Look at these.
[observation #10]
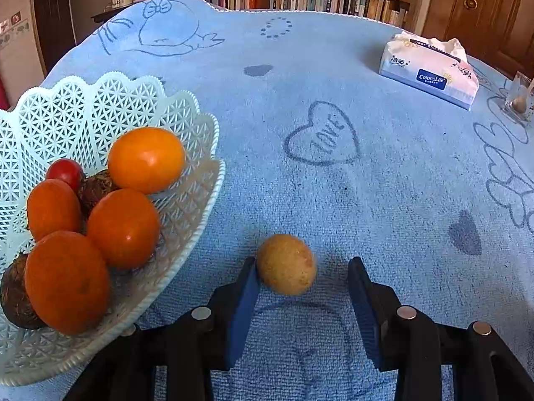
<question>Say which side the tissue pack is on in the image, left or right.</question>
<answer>right</answer>
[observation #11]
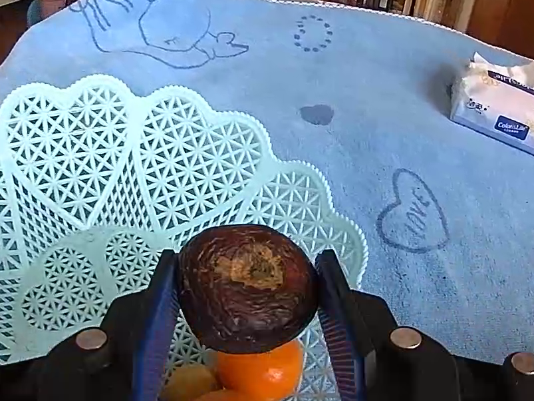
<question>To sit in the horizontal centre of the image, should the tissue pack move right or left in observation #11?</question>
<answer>left</answer>
